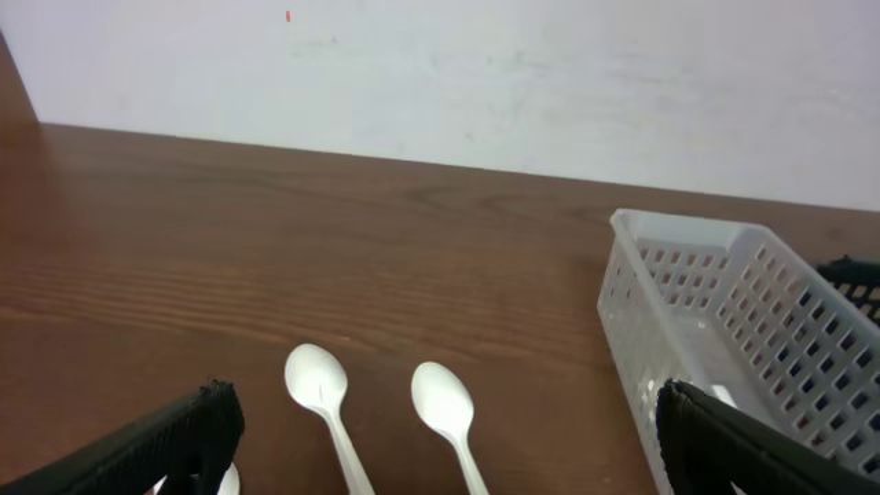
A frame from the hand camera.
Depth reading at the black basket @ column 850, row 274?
approximately 13.0 inches
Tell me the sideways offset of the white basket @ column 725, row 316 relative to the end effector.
right 9.4 inches
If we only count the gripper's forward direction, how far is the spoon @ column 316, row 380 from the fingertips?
approximately 6.0 inches
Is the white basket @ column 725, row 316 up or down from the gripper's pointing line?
down
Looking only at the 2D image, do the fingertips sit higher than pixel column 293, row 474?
yes
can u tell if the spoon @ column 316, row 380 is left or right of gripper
left
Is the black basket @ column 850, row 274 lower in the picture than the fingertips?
no
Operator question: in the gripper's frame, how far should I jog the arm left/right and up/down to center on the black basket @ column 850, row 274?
right 12.0 inches / down 3.6 inches
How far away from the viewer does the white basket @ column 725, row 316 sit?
approximately 14.7 inches
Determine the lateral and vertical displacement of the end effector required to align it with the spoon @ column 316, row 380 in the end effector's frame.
left 3.2 inches / down 5.2 inches
